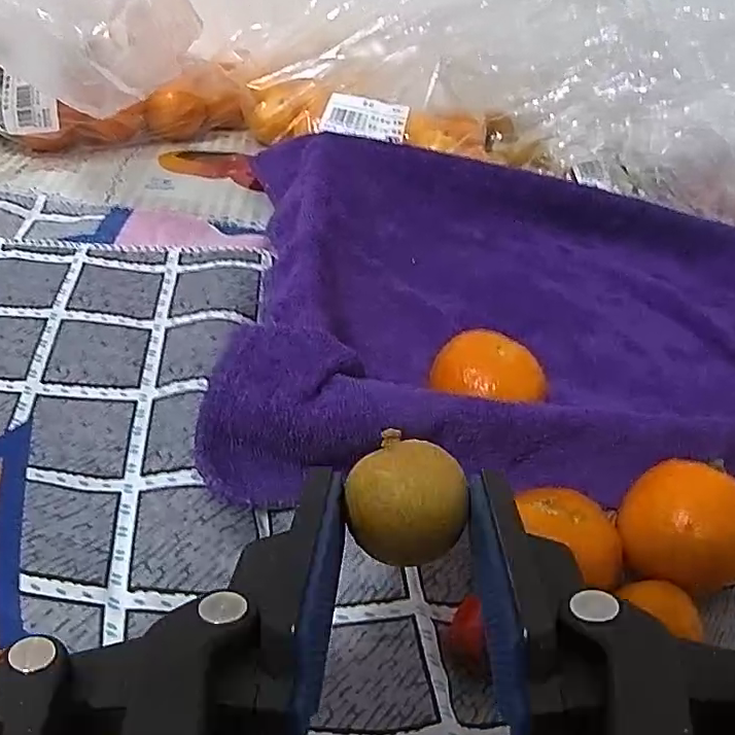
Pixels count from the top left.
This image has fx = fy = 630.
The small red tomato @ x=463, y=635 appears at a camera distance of 146 millimetres.
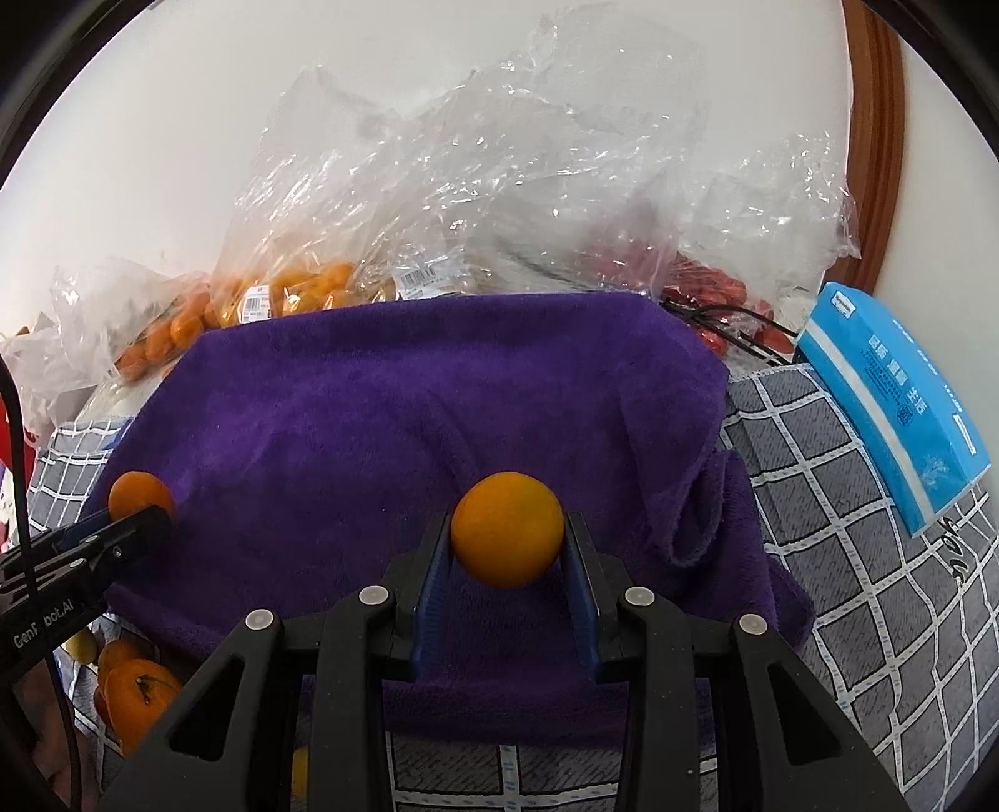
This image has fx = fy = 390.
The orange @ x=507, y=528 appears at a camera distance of 100 millimetres.
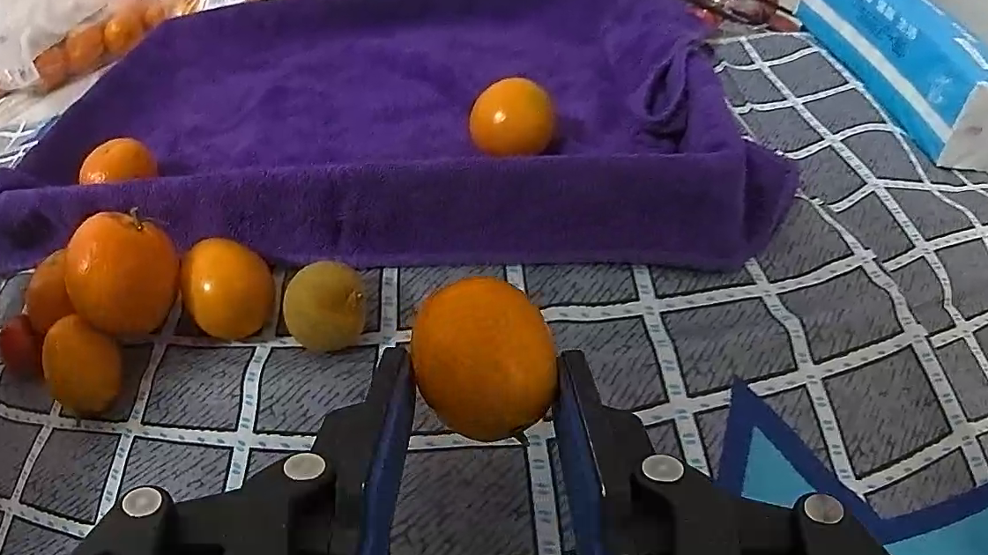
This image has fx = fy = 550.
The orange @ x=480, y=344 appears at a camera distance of 100 millimetres.
